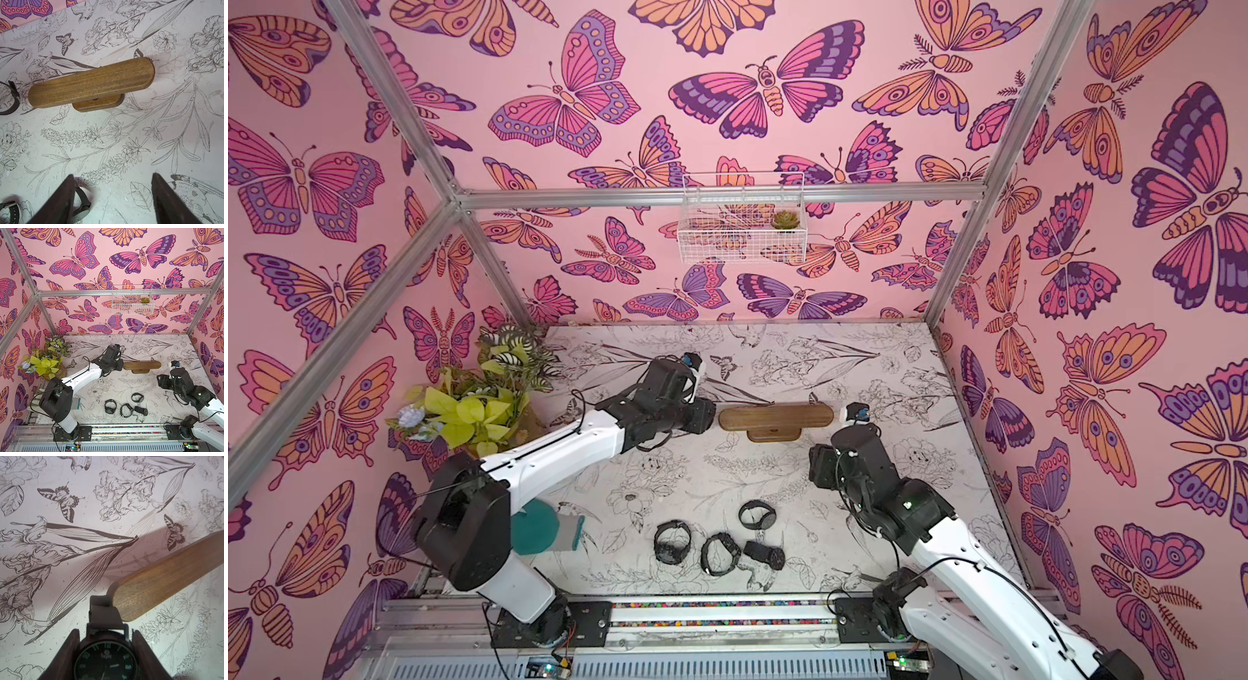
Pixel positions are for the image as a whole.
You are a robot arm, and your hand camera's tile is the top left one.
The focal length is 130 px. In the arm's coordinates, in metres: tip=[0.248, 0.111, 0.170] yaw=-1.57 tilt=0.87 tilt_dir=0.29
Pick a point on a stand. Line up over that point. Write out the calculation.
Stand: pixel (92, 83)
Where the gripper would land: (140, 169)
Error right in the image ≈ -0.067 m
Error up in the image ≈ 0.136 m
Image right, in the arm's axes = (cos(yaw), sin(yaw)) = (cos(-1.57), sin(-1.57)) = (0.001, -1.000)
Image up, in the arm's axes = (-sin(yaw), cos(yaw)) = (1.000, 0.001)
Move = error right × image right + error up × image up = -0.067 × (0.001, -1.000) + 0.136 × (1.000, 0.001) = (0.136, 0.067) m
New position = tip + move = (0.248, 0.111) + (0.136, 0.067) = (0.384, 0.178) m
Length of the move = √(0.136² + 0.067²) = 0.152 m
Lined up to begin with (within 0.02 m)? 0.152 ≥ 0.02, so no
